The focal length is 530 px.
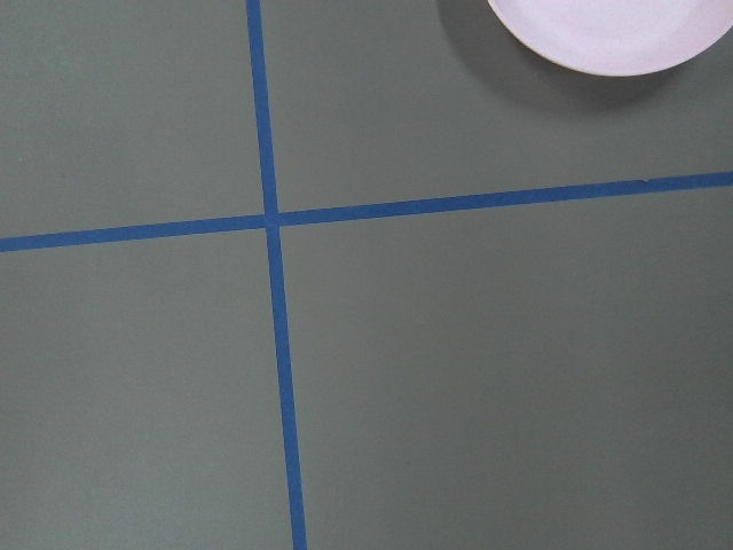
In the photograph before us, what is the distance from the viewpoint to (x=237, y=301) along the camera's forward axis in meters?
0.39

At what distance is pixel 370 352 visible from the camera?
0.39 m

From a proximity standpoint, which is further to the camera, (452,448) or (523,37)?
(452,448)

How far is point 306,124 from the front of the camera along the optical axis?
38.4cm

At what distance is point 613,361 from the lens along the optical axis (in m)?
0.38

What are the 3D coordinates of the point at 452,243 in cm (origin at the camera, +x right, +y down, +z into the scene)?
(6.2, -2.4, 38.2)

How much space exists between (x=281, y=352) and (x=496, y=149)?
0.21m

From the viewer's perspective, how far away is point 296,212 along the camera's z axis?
1.265ft

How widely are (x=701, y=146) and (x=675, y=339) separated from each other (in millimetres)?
138

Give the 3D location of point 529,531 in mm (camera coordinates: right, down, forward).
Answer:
(117, 183, 382)

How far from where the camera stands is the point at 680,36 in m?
0.36

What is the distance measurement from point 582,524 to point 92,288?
39.5 cm

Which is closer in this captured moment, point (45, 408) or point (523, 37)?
point (523, 37)

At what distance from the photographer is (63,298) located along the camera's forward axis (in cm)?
39.2

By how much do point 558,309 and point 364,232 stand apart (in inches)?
5.88

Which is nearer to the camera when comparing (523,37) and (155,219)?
(523,37)

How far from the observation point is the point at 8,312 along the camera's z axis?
1.290ft

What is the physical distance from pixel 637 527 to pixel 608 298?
166 mm

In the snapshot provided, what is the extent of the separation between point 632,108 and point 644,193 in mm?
61

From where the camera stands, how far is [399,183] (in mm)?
383

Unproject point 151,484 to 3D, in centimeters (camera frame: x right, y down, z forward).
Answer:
(-15.8, 15.2, 39.1)
